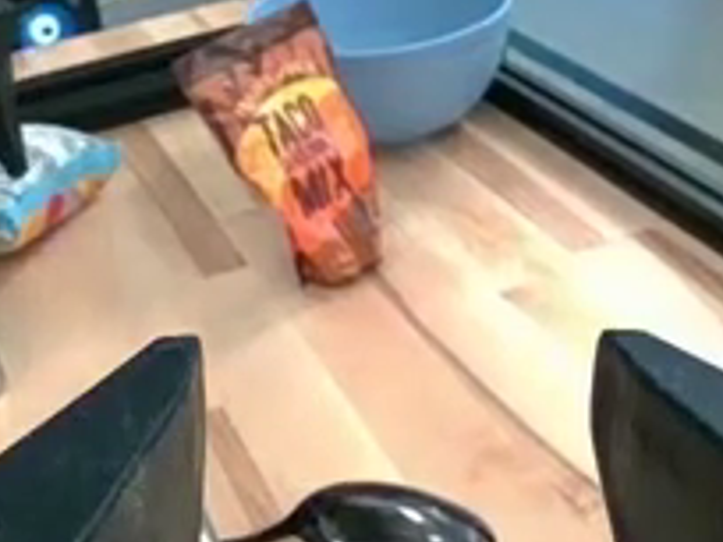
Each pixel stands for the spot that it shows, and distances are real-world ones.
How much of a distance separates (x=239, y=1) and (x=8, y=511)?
2.706 ft

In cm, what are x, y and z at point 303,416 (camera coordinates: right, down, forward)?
(-2.4, 5.6, 45.6)

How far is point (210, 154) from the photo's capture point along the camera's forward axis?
0.66 metres

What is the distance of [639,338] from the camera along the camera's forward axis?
0.11 meters

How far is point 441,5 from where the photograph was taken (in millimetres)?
679

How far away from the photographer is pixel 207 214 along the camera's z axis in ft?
1.98

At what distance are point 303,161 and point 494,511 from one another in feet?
0.61

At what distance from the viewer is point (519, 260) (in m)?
0.54

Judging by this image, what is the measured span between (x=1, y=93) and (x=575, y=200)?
0.28m

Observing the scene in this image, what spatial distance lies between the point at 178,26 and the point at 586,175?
35.4cm

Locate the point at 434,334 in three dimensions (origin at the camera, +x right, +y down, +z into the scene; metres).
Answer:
(0.030, 0.026, 0.491)

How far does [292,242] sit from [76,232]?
0.463 feet

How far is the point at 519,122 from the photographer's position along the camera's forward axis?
2.149 feet

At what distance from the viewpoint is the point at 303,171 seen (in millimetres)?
511

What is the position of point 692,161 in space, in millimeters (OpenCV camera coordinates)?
(162, -55, 571)

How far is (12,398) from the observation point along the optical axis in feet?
1.59

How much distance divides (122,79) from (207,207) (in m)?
0.17

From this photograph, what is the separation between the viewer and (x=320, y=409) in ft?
1.50
